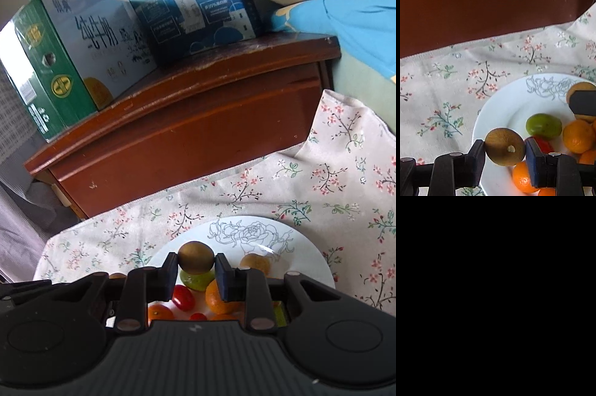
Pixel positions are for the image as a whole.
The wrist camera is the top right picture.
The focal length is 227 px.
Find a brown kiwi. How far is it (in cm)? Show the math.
Pixel: (505, 146)
Endpoints: (505, 127), (505, 166)
Apparent span = 166 - 127 = 39 px
True span ≈ 2.6 cm
Depth = focal length × true span / apparent span = 227 × 2.6 / 39 = 15.1 cm
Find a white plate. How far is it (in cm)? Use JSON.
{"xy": [506, 102], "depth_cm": 24.5}
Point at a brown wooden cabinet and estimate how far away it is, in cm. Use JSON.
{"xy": [452, 2], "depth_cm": 25.3}
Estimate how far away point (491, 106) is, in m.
0.235
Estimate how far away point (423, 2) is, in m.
0.235
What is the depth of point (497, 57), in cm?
30.5
